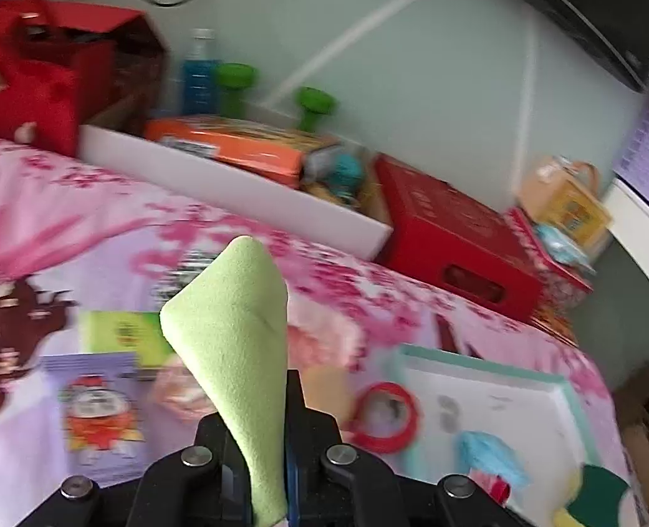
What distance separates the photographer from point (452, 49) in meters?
0.609

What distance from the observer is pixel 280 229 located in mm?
457

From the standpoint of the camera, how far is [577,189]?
65.8 cm

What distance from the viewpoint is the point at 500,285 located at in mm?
596

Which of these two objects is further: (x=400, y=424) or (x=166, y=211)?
(x=166, y=211)

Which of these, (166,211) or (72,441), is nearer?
(72,441)

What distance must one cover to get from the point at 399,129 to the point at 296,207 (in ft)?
1.217

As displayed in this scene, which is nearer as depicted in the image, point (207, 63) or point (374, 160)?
point (207, 63)

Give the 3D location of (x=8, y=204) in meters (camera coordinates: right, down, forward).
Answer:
(-0.293, -0.062, 0.268)

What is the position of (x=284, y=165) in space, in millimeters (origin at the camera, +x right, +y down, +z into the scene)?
(-43, -111, 425)

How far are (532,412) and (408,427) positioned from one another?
0.232 meters

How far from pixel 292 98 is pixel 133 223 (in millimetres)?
445

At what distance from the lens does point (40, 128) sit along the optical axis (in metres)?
0.353

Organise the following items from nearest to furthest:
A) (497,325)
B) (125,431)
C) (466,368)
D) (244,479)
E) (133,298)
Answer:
(244,479), (125,431), (133,298), (466,368), (497,325)

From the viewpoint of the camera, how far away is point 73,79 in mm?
307

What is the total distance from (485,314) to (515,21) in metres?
0.555

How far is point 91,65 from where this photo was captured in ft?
1.111

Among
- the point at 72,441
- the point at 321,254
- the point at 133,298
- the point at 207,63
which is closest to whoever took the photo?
the point at 72,441

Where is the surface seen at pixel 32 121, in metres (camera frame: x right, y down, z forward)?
(-0.346, -0.184, 0.345)

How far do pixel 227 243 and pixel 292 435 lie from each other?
0.997ft

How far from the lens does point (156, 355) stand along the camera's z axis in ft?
0.720

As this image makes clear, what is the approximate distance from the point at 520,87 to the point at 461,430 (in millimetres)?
661

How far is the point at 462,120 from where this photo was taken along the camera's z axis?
0.693 meters
